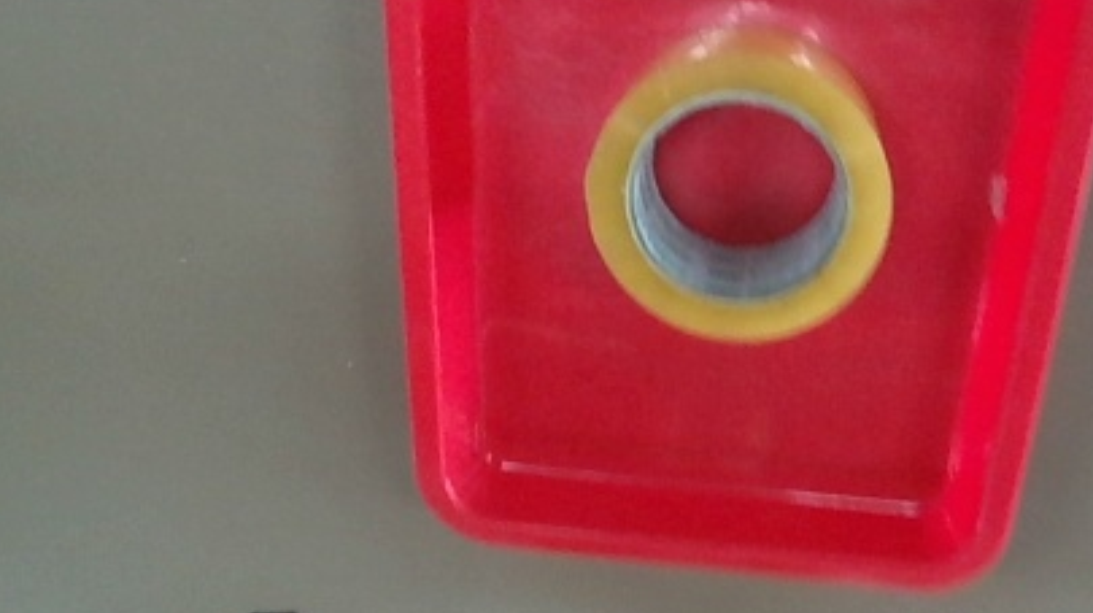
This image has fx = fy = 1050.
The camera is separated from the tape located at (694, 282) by 40.6 cm.
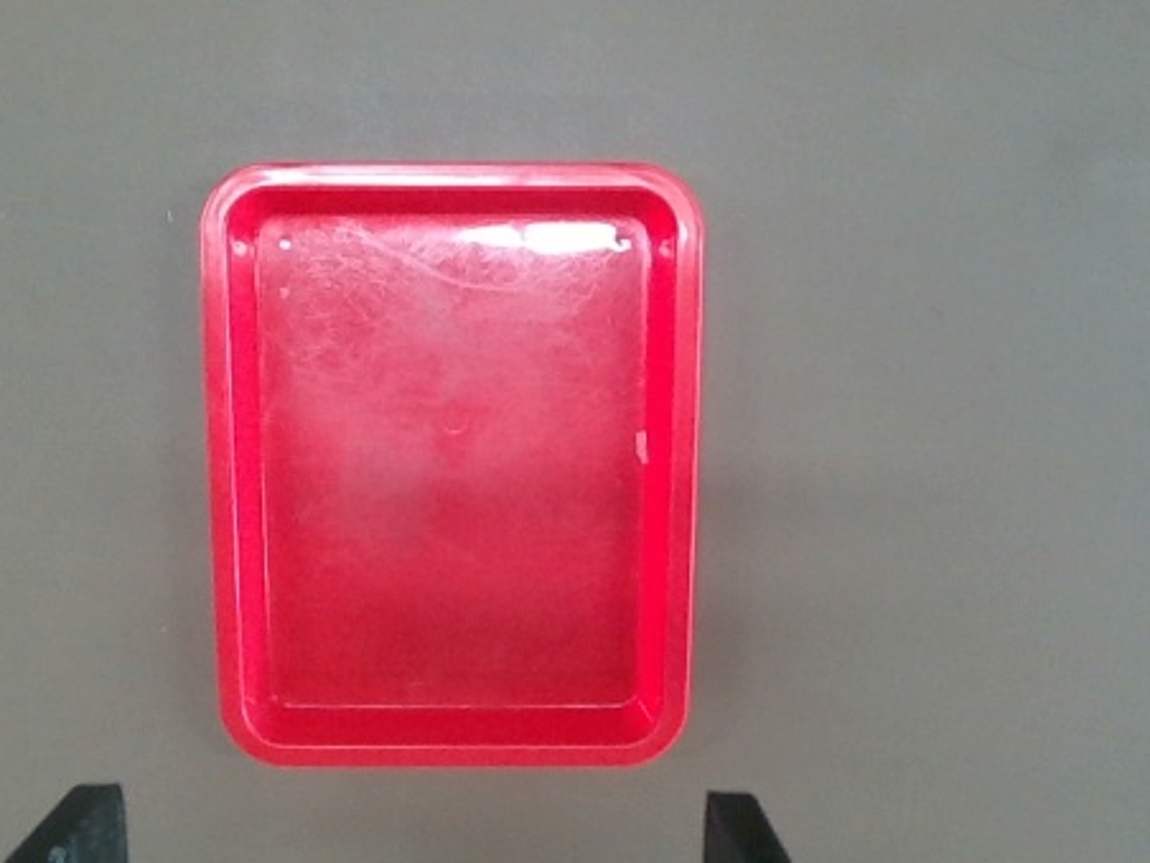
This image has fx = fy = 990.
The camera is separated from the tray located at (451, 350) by 55.2 cm.
